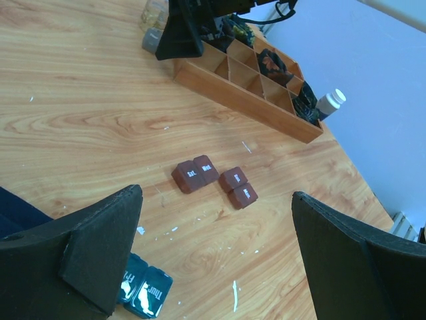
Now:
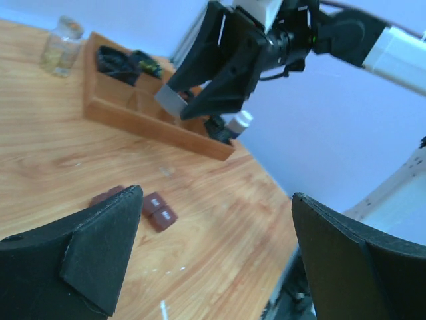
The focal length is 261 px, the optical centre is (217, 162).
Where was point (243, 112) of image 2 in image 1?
[336, 91]
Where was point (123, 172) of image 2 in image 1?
[207, 141]
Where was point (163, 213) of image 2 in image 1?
[244, 191]
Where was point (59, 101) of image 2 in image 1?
[153, 62]
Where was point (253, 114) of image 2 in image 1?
[346, 94]
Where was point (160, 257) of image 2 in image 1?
[235, 235]
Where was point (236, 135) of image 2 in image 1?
[324, 116]
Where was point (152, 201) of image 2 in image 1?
[234, 175]
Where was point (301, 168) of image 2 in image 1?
[395, 163]
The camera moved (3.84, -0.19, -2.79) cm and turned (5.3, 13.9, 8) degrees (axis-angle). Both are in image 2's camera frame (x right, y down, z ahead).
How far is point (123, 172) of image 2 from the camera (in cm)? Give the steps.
Same point in image 1: (207, 141)
Lens distortion: small
Without the rotation = (207, 141) rotated by (-5.3, -13.9, -8) degrees = (141, 171)
Parallax in x = 141 − 123 = 18 px
Pixels from centre = 141 − 217 = -76 px
Depth = (focal length × move right − pixels from centre × move ahead) / parallax = (261 × 3.84 − (-76) × (-2.79)) / 18 = (1002.24 − 212.04) / 18 = 790.2 / 18 = 43.9 cm
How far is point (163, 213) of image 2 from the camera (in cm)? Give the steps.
Same point in image 1: (244, 191)
Lens distortion: small
Without the rotation = (244, 191) rotated by (-5.3, -13.9, -8) degrees = (186, 216)
Parallax in x = 186 − 163 = 23 px
Pixels from centre = 186 − 217 = -31 px
Depth = (focal length × move right − pixels from centre × move ahead) / parallax = (261 × 3.84 − (-31) × (-2.79)) / 23 = (1002.24 − 86.49) / 23 = 915.75 / 23 = 39.8 cm
